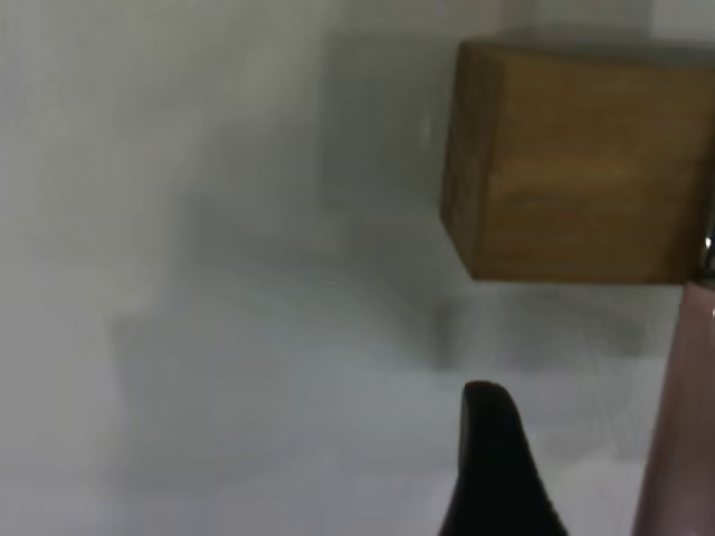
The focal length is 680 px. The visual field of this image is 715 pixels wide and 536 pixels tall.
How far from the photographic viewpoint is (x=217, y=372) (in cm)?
14.8

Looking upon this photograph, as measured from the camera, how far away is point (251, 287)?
0.463ft

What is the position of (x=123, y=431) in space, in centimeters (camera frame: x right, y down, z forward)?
(-5.3, 3.4, 15.2)

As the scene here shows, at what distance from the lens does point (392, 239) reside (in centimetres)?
13.9

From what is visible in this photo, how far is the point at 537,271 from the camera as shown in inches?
4.33

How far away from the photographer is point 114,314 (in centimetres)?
14.1

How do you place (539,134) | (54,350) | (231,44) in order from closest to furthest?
1. (539,134)
2. (231,44)
3. (54,350)

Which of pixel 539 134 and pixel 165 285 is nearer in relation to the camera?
pixel 539 134

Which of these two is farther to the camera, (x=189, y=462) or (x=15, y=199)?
(x=189, y=462)

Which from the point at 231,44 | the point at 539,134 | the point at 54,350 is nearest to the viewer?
the point at 539,134

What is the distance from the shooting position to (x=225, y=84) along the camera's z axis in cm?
12.6

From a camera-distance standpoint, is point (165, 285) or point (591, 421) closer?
point (165, 285)

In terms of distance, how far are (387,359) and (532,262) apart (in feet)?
0.165

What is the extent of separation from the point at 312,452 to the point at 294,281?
0.043 m

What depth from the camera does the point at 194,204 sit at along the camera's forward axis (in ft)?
0.439

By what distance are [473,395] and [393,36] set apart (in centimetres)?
6.6

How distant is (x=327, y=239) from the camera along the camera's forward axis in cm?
13.8

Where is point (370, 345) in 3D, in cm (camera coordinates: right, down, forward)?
(0.1, 1.5, 14.8)

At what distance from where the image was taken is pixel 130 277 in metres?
0.139

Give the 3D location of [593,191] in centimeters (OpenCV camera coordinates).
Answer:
(3.5, -1.3, 10.6)

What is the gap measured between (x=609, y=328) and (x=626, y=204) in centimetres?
5.1

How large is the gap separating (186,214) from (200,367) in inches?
1.35

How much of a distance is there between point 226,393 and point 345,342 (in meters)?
0.029
